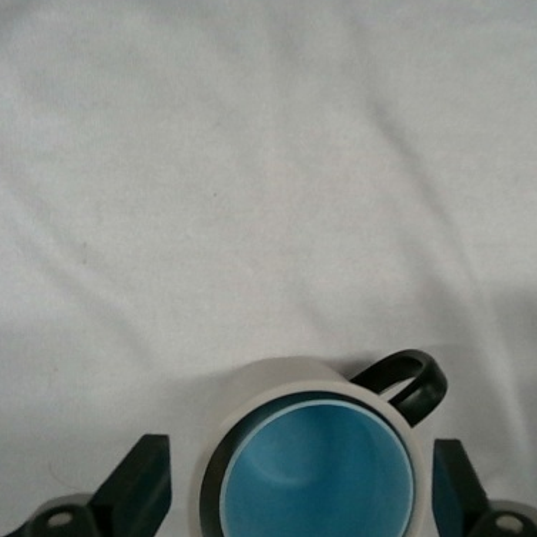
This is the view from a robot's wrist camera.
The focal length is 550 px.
1. left or right of the jaws: the cloth seen at (184, 150)
left
2. Gripper-frame vertical error to the cloth seen at (184, 150)? Roughly is fine.
up 4 inches
3. Forward gap along the approach axis between gripper tips and the mug seen at (311, 489)? Roughly is fine.
4 inches
4. find the forward offset of the cloth seen at (184, 150) from the fingertips along the approach axis
Roughly is fine.
5 inches
